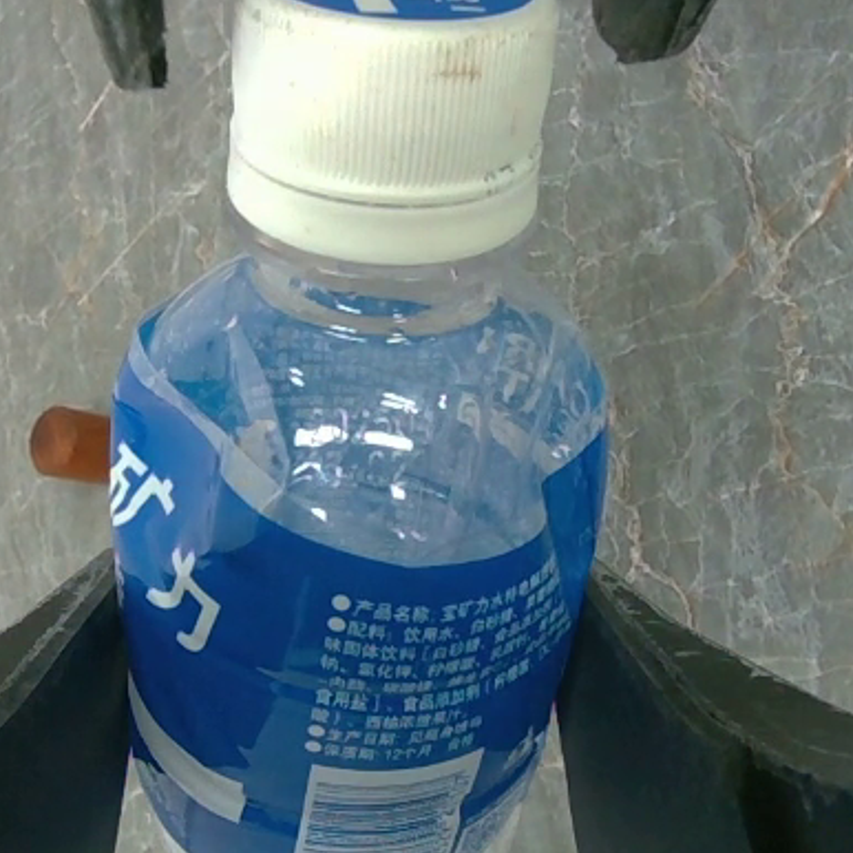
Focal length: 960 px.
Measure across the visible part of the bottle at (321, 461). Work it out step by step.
Actual size ≈ 5.9 cm
Edge pixels: (111, 461), (604, 461)
Size in the image = 604 − 111 = 493 px
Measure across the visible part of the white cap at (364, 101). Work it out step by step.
Actual size ≈ 2.8 cm
Edge pixels: (233, 87), (540, 121)
Size in the image = √((540 − 233)² + (121 − 87)²) = 309 px
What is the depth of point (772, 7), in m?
0.28
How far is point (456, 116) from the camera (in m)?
0.08
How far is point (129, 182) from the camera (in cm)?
42.7
